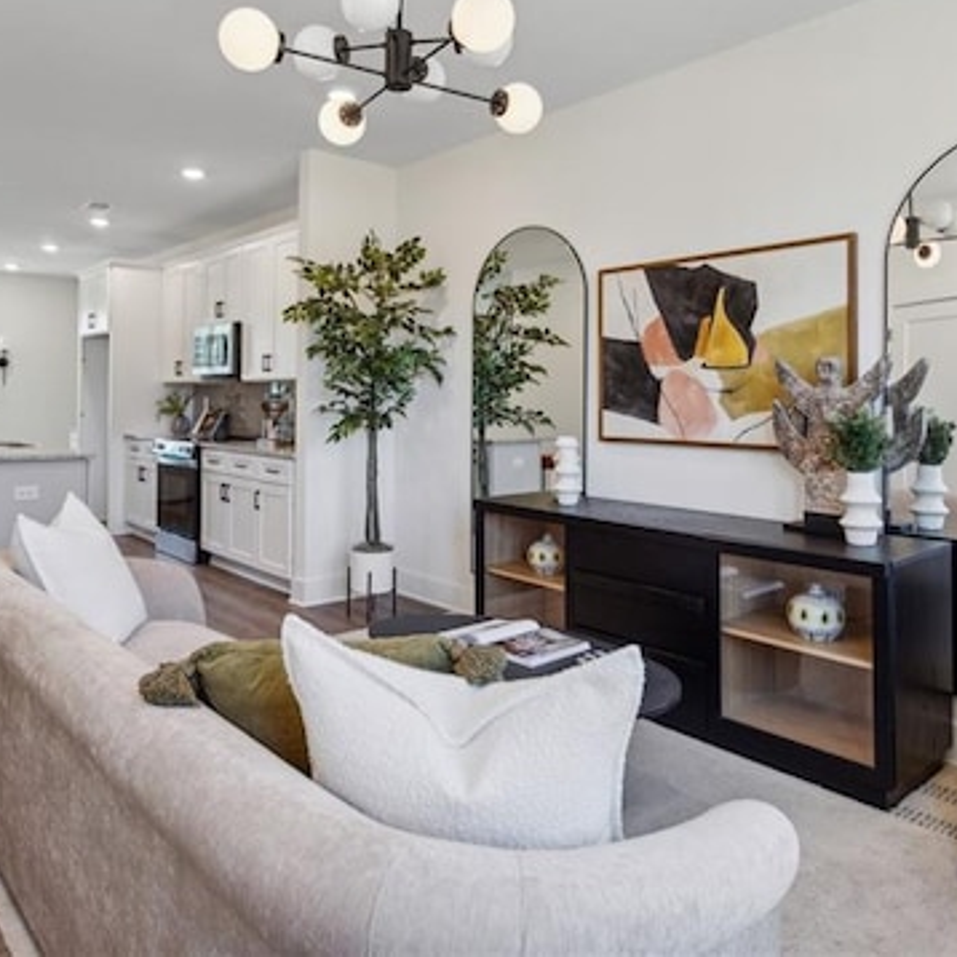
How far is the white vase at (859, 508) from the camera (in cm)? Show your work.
Edge pixels: (860, 471), (863, 547)
True size ~ 24.8 cm
Size in the image = sqrt((863 - 860)**2 + (547 - 471)**2) = 76 px
Focal length ~ 820 px
Depth = focal length * true size / size in the image = 820 * 24.8 / 76 = 267.6 cm
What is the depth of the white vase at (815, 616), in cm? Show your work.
Edge pixels: (785, 612), (845, 612)
True size ~ 19.9 cm
Size in the image = 845 - 785 = 60 px
Depth = focal length * true size / size in the image = 820 * 19.9 / 60 = 272.0 cm
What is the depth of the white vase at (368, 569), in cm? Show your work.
Edge pixels: (370, 543), (370, 597)
True size ~ 30.7 cm
Size in the image = 597 - 543 = 54 px
Depth = focal length * true size / size in the image = 820 * 30.7 / 54 = 466.2 cm
